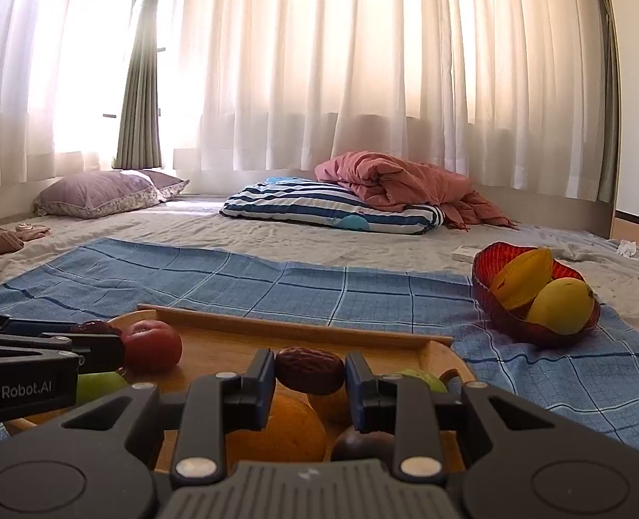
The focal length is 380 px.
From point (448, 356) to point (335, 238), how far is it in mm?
690

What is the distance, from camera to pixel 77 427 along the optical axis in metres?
0.063

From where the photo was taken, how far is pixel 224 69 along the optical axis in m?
1.640

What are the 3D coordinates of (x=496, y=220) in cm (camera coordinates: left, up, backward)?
(-70.9, 15.6, -142.9)

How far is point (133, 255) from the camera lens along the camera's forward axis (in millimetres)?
688

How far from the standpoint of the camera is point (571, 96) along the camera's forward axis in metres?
1.424

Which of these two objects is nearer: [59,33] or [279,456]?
[279,456]

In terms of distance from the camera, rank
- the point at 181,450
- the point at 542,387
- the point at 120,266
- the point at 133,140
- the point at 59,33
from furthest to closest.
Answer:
the point at 133,140, the point at 59,33, the point at 120,266, the point at 542,387, the point at 181,450

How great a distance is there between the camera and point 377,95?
1.594 meters

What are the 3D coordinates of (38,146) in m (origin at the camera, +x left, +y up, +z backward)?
(1.081, 0.443, -1.154)

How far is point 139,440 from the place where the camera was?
65 millimetres

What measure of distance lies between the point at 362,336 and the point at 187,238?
0.668 m

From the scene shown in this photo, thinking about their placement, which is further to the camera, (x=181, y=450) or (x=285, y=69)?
(x=285, y=69)

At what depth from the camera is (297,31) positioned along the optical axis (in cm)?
155.7

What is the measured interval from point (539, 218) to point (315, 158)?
3.545 feet

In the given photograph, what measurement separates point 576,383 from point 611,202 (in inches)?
62.03

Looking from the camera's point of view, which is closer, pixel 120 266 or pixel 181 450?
pixel 181 450

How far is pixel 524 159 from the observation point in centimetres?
153.1

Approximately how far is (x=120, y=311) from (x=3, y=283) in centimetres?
27.0

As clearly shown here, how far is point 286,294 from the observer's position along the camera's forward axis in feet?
1.897

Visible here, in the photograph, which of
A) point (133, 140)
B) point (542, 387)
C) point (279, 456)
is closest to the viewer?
point (279, 456)

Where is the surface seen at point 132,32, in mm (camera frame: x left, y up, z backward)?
(891, 1100, -1466)

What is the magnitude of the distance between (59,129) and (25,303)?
120.7 centimetres
